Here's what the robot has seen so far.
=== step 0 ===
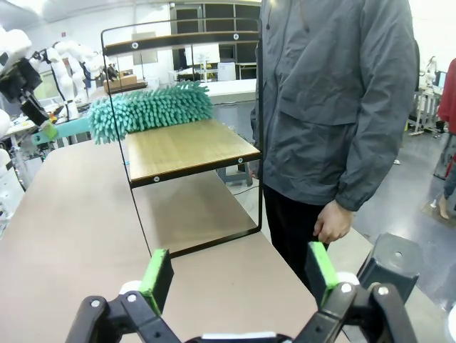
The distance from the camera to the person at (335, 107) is 48.0 centimetres.
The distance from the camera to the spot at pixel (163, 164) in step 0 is 37.7 centimetres.
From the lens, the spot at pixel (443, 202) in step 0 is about 146.4 centimetres away.
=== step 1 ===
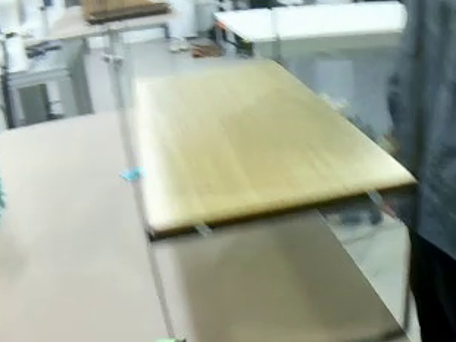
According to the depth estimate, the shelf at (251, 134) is 49.3 centimetres from the camera.
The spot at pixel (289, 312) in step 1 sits 50.8 centimetres from the camera.
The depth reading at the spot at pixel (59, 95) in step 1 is 247.2 centimetres.
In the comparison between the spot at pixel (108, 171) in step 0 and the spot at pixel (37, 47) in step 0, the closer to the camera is the spot at pixel (108, 171) in step 0.
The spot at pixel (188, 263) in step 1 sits 60.3 centimetres from the camera.
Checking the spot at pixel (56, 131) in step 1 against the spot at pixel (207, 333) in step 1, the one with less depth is the spot at pixel (207, 333) in step 1.
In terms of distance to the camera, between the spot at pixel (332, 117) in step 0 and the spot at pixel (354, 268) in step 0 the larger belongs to the spot at pixel (354, 268) in step 0.
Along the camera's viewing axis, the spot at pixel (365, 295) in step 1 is 51.5 centimetres out.
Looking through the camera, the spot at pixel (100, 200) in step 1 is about 76.3 centimetres away.
